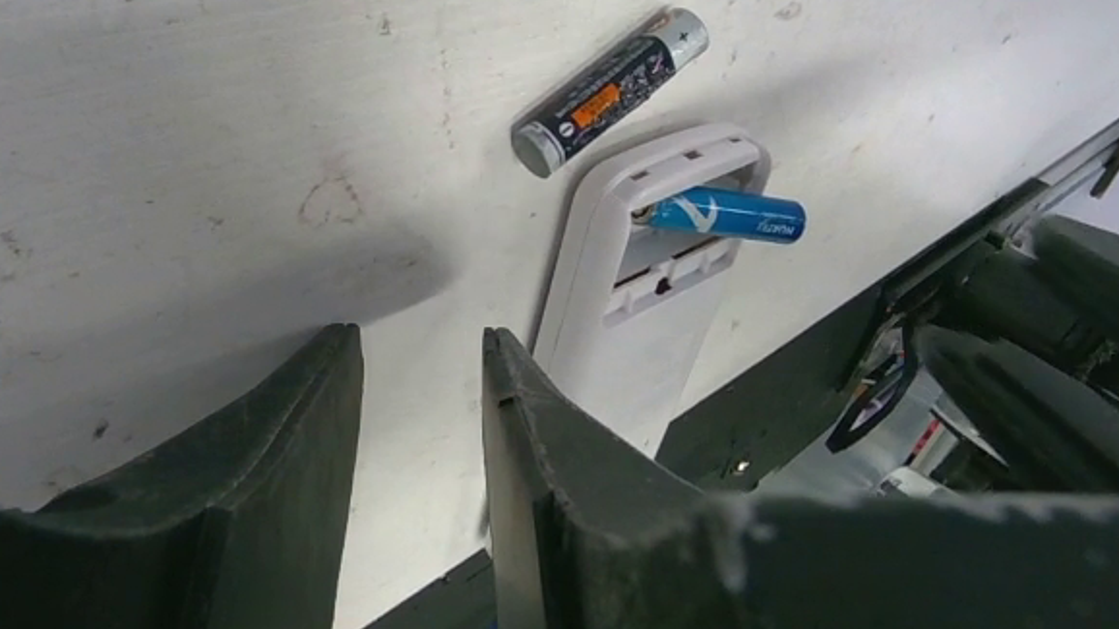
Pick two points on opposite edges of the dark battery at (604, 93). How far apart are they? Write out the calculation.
Real span ≈ 4.3 cm
Edges: (521, 158), (700, 19)
Span in the image = √((700 - 521)² + (158 - 19)²) = 227 px
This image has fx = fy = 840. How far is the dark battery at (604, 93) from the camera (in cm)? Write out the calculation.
Depth = focal length × real span / span in the image = 840 × 4.3 / 227 = 15.9 cm
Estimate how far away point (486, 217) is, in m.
0.16
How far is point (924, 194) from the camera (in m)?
0.35
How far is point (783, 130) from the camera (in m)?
0.22
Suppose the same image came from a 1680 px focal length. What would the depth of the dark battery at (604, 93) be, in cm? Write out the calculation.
Depth = focal length × real span / span in the image = 1680 × 4.3 / 227 = 31.8 cm
